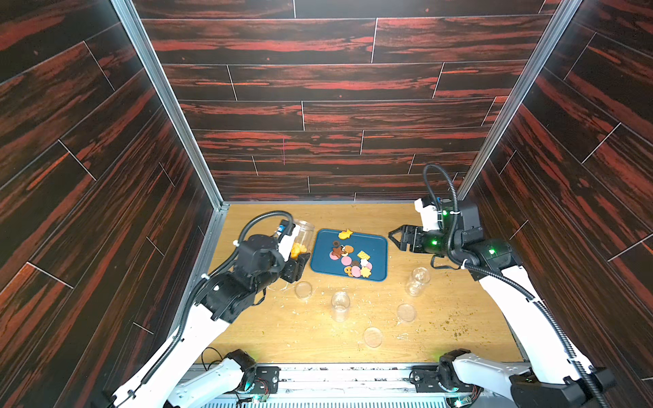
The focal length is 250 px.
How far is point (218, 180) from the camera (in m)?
1.161
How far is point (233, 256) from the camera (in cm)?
49.6
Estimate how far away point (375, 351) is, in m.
0.812
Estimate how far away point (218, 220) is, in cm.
118.7
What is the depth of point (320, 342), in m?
0.830
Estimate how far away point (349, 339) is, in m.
0.831
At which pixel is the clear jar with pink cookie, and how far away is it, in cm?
(420, 274), 86.0 cm
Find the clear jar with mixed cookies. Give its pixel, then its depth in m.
(340, 305), 0.905 m
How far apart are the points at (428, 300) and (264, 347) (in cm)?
60.2
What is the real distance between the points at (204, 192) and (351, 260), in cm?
74.1
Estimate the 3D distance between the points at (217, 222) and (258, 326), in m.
0.569
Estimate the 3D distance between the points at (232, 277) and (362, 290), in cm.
55.9
